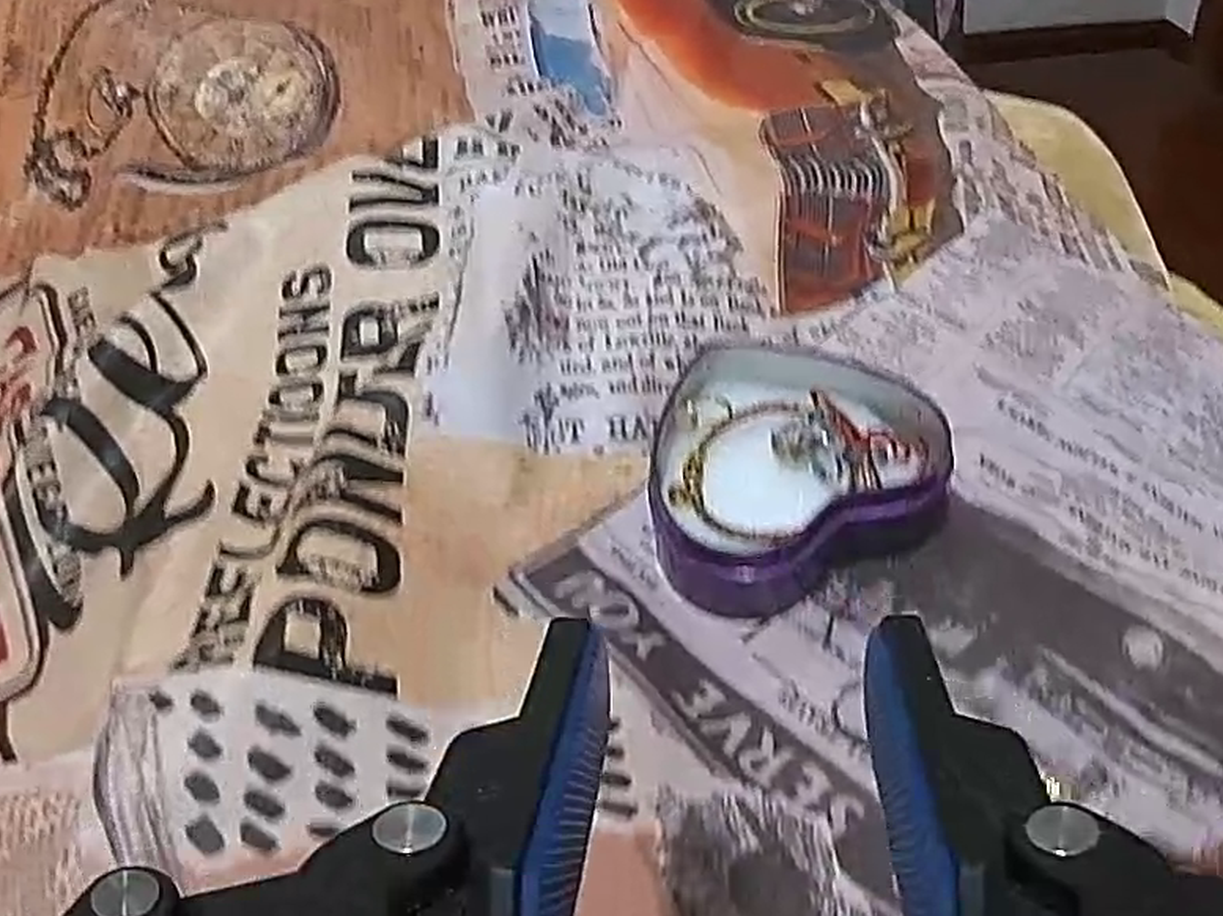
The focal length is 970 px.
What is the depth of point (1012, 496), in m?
0.330
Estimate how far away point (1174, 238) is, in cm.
152.4
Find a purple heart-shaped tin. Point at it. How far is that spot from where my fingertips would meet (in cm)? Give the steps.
Where the fingertips would meet: pixel (738, 655), depth ≈ 13.1 cm
Purple heart-shaped tin: pixel (795, 465), depth ≈ 31.6 cm
Forward = object depth - fingertip depth = 31.6 - 13.1 = 18.5 cm
Right of the fingertips ≈ 1.8 cm
Down from the fingertips ≈ -1.5 cm
Distance = √(forward² + right² + down²) = √(18.5² + 1.8² + (-1.5)²) = 18.6 cm
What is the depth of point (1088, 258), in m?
0.450
